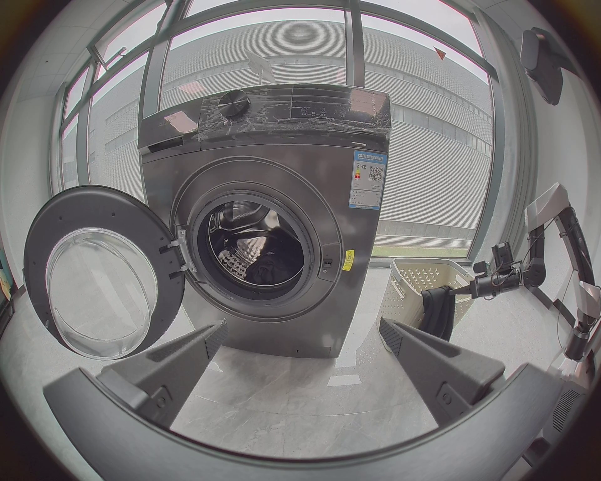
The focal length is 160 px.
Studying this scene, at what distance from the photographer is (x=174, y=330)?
598 millimetres

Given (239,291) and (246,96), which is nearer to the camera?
(246,96)

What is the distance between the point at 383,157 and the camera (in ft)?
0.887

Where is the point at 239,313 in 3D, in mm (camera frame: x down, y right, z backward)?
(237, -195, -474)

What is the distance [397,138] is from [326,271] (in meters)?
1.107

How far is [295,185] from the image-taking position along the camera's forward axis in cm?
30.7

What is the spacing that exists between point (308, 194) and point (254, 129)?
0.532ft

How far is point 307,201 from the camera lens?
0.320m

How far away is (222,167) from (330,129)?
0.731ft

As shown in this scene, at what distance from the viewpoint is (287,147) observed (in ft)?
0.894

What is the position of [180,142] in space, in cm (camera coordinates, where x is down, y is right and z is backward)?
(-21.3, -26.1, -26.9)

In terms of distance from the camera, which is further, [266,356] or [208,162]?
[266,356]

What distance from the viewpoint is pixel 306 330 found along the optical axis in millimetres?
477

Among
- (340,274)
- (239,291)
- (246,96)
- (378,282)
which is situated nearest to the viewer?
(246,96)

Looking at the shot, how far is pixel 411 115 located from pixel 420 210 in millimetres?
712

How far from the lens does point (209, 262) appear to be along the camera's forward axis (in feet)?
1.456

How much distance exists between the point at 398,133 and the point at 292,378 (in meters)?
1.485

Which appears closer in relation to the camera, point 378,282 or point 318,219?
point 318,219

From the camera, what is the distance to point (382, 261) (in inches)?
47.04

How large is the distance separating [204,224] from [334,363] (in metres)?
0.681

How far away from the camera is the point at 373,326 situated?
0.709 metres

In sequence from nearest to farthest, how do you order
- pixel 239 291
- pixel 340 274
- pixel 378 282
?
pixel 340 274, pixel 239 291, pixel 378 282

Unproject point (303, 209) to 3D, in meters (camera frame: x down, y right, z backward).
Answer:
(-0.062, 0.006, -0.329)
